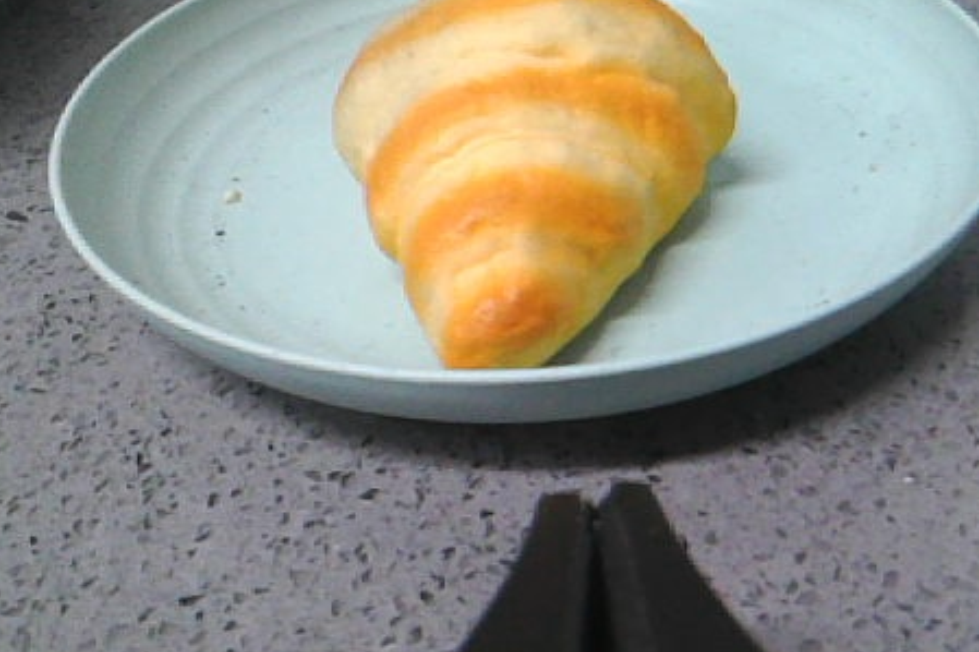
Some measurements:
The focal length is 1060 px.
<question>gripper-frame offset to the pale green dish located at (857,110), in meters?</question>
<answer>right 0.064 m; up 0.018 m; forward 0.159 m</answer>
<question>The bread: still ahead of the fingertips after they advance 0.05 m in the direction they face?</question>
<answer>yes</answer>
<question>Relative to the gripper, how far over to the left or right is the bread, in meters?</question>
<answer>left 0.012 m</answer>
